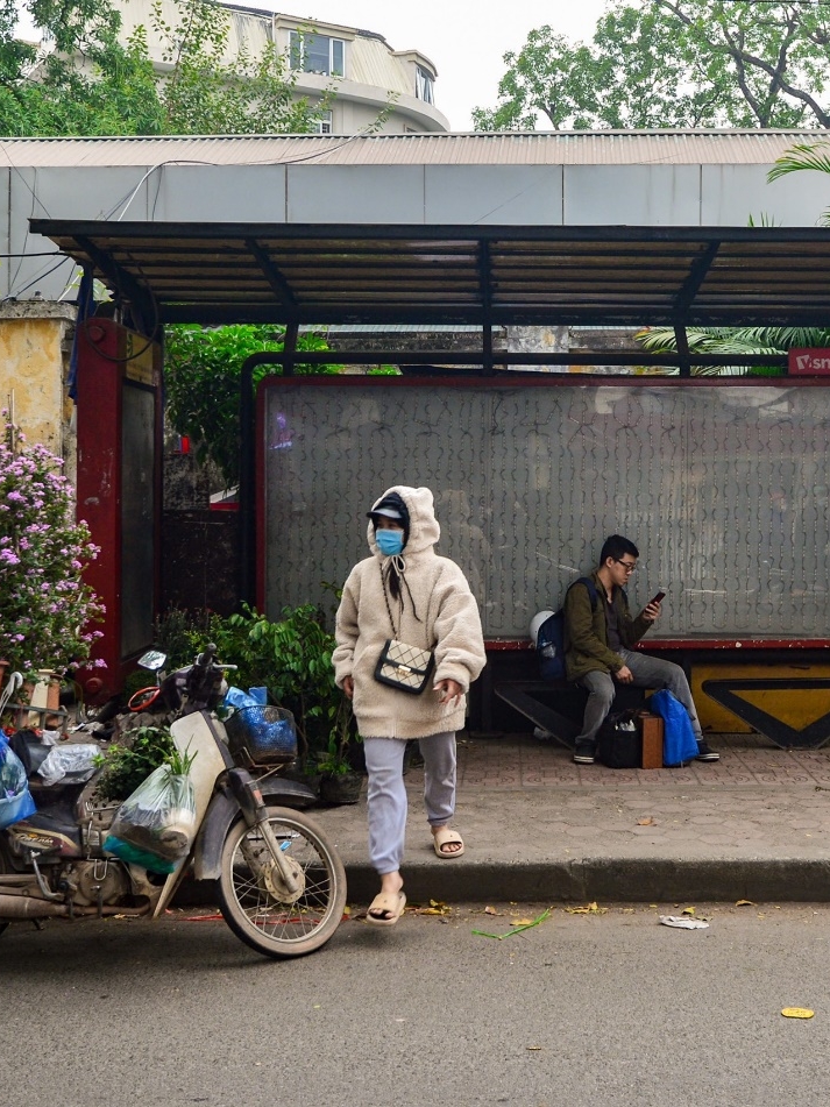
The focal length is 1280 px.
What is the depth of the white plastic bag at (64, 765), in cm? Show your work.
Edges: (38, 774), (98, 745)
Physical span ≈ 23.8 cm
Span in pixels = sqrt((98 - 38)^2 + (774 - 745)^2) = 67 px
Distance = focal length * physical span / span in pixels = 1280 * 23.8 / 67 = 454.7 cm
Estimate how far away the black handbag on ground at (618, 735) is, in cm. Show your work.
Edges: (620, 710), (620, 768)
Physical span ≈ 33.8 cm
Span in pixels = 768 - 710 = 58 px
Distance = focal length * physical span / span in pixels = 1280 * 33.8 / 58 = 745.9 cm
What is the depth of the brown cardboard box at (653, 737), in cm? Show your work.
Edges: (650, 712), (651, 768)
Physical span ≈ 33.1 cm
Span in pixels = sqrt((651 - 650)^2 + (768 - 712)^2) = 56 px
Distance = focal length * physical span / span in pixels = 1280 * 33.1 / 56 = 756.6 cm
